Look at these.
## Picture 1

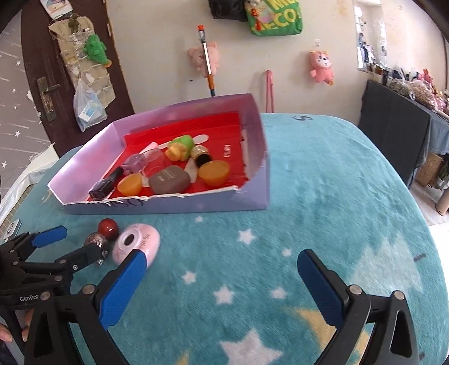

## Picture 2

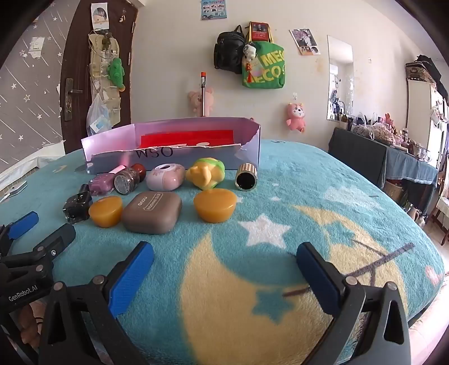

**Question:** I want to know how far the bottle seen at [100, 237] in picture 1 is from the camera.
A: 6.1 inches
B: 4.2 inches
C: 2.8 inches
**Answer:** A

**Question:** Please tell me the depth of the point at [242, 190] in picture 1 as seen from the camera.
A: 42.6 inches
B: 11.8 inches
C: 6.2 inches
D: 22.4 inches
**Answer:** C

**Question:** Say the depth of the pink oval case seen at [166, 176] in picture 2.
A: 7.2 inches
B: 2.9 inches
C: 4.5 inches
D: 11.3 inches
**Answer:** A

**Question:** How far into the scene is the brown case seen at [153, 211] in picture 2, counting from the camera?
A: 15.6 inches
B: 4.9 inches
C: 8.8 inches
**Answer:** B

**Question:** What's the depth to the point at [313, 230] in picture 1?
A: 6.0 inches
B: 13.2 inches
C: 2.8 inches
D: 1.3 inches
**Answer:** A

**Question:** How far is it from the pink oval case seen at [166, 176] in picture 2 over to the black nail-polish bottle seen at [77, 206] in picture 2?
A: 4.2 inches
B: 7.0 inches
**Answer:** A

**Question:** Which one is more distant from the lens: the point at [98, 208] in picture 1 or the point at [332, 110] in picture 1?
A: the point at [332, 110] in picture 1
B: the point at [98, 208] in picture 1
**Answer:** A

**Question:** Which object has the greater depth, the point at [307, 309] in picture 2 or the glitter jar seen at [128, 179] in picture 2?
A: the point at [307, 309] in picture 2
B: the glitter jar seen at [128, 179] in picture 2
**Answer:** B

